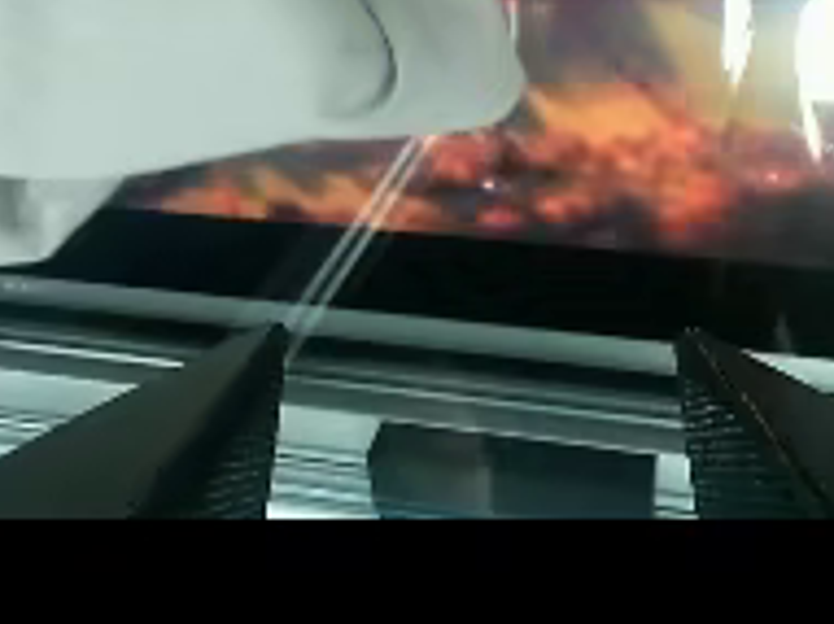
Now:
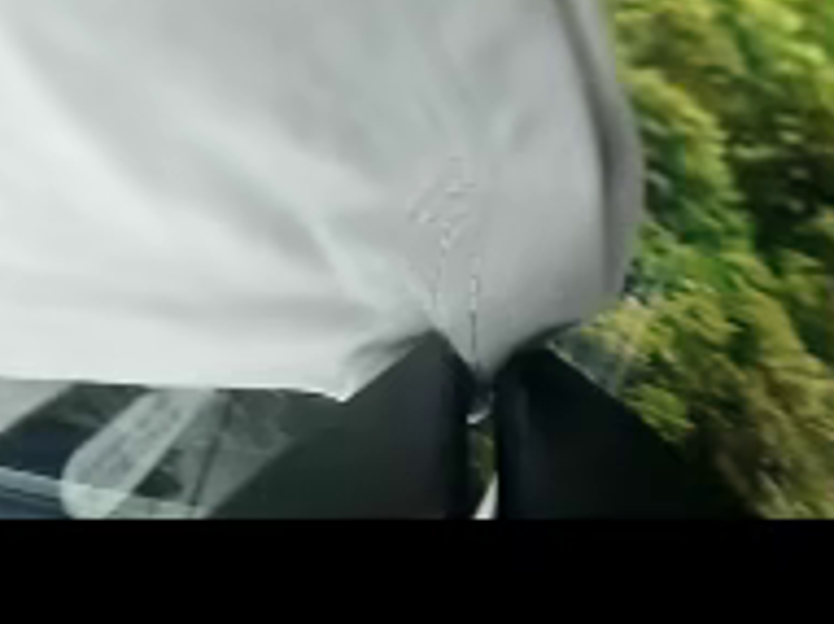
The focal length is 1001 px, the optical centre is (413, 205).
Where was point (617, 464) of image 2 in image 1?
on the gripper
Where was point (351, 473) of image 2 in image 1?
on the gripper
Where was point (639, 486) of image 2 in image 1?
on the gripper
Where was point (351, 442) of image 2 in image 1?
on the gripper
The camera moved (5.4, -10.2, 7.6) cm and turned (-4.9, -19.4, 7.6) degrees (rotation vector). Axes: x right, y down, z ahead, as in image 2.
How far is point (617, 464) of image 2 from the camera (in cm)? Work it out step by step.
In image 1: it moves with the camera, so can't triangulate
Estimated depth ≈ 11.2 cm
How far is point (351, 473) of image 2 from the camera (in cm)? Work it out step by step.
In image 1: it moves with the camera, so can't triangulate
Estimated depth ≈ 10.9 cm
